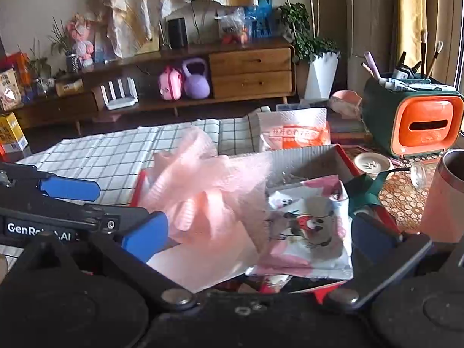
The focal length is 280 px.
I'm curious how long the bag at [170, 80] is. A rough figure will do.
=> about 0.2 m
